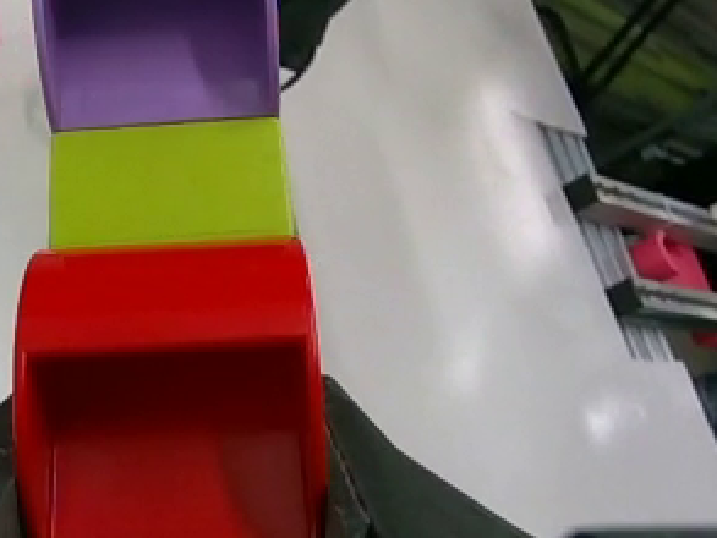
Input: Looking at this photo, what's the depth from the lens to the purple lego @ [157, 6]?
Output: about 0.130m
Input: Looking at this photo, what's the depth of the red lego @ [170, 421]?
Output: about 0.112m
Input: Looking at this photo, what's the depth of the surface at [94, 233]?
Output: about 0.122m
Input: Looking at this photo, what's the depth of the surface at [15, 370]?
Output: about 0.102m
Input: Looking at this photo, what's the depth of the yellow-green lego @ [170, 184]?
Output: about 0.126m
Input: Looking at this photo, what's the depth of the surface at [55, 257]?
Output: about 0.115m
